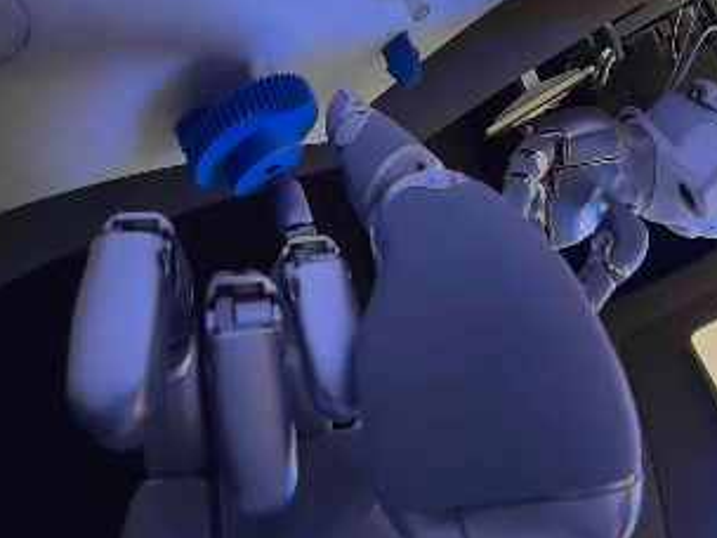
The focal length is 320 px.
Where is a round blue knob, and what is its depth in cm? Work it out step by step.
Pixel: (253, 135)
Opposite edges: (190, 167), (318, 105)
Size in the image = √((318 - 190)² + (167 - 105)²) = 142 px
Physical size ≈ 5.3 cm
Distance = focal length · physical size / size in the image = 320 · 5.3 / 142 = 11.9 cm
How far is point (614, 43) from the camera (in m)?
0.926
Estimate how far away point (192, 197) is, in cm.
20.7
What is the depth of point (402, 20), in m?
0.160
